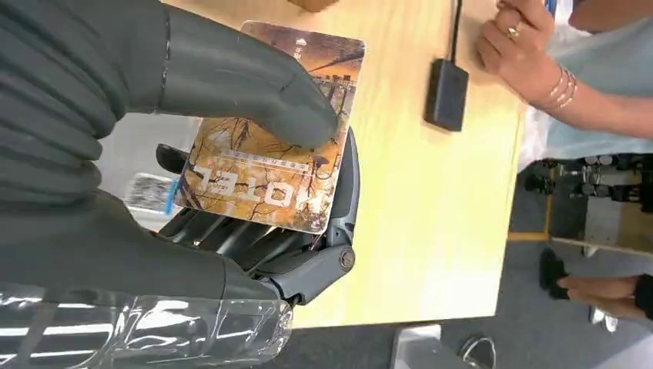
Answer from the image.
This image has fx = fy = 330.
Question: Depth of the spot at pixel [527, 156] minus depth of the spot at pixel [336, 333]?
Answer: Approx. -0.39 metres.

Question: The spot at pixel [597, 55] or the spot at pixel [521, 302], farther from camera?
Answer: The spot at pixel [521, 302].

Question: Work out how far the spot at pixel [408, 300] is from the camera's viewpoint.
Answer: Approx. 0.37 metres.

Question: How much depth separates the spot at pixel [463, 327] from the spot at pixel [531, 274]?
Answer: Approx. 0.38 metres.

